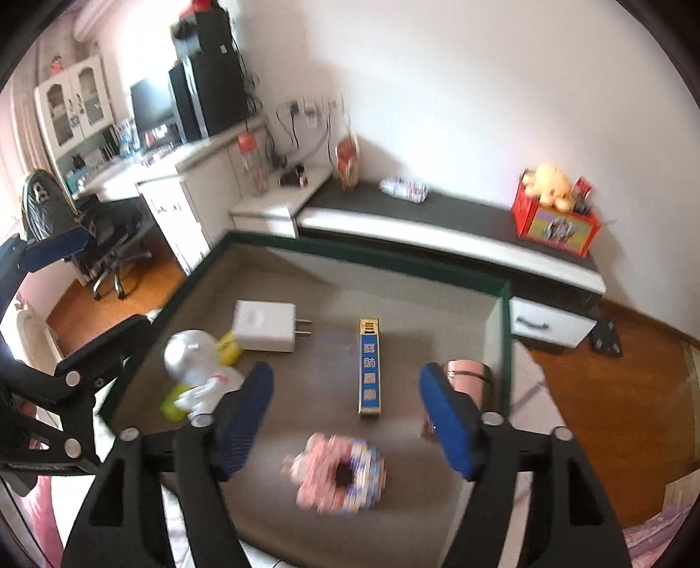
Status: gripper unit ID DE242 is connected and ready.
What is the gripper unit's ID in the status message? The gripper unit's ID is DE242.
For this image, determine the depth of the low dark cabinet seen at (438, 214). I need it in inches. Around 35.5 in.
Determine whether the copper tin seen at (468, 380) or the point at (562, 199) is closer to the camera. The copper tin seen at (468, 380).
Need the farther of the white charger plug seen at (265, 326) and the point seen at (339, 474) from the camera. The white charger plug.
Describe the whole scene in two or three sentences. A box with a dark green rim sits in the foreground, holding a white plug, a narrow blue and yellow box, a pinkish ring-shaped item, a copper-coloured cylinder and some white and yellow-green items. Black gripper parts with blue tips reach in from the edges. Behind it are a desk with a monitor, an office chair, a low dark-topped unit against a white wall, and a wooden floor.
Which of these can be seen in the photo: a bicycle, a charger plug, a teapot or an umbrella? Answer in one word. Charger
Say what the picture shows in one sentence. A gripper with blue-tipped fingers is held over an open box containing several small objects in a room with a desk and cabinets.
